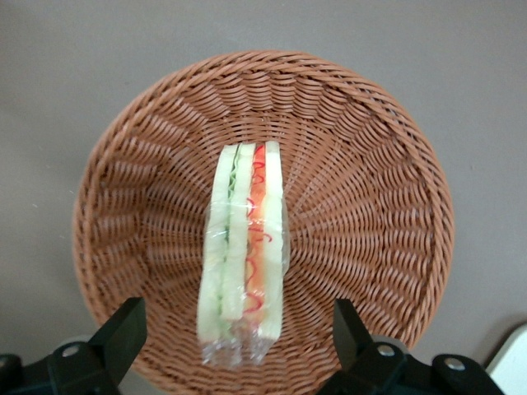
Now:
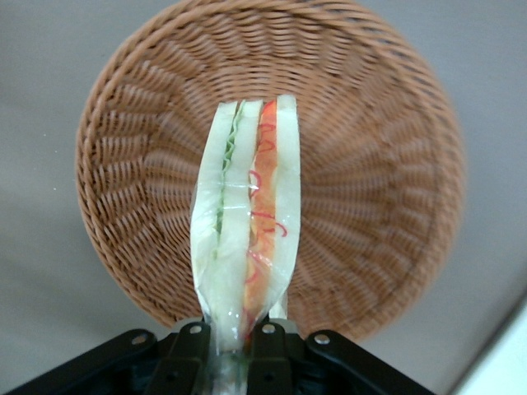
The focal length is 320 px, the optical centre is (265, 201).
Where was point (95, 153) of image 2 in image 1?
[105, 175]
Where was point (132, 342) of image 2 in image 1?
on the gripper
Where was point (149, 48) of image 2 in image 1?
[188, 87]
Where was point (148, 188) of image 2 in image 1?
[145, 219]
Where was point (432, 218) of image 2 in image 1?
[422, 282]
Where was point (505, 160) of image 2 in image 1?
[476, 237]
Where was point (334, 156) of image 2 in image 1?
[336, 214]
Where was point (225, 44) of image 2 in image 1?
[255, 97]
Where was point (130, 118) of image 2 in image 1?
[147, 147]
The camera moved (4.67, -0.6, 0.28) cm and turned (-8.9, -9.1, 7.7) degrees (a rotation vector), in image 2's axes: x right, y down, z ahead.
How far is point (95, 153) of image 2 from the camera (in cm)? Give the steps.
Same point in image 1: (105, 175)
Lens distortion: small
Without the rotation = (105, 175) rotated by (8.9, 9.1, -7.7) degrees = (157, 145)
Parallax in x = 157 - 95 = 62 px
Pixels from centre = 157 - 265 = -108 px
Depth = (focal length * move right - pixels from centre * move ahead) / parallax = (320 * 4.67 - (-108) * 0.28) / 62 = (1494.4 - (-30.24)) / 62 = 1524.64 / 62 = 24.6 cm
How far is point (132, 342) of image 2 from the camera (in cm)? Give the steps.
Same point in image 1: it moves with the camera, so can't triangulate
Depth by eye ≈ 10.6 cm
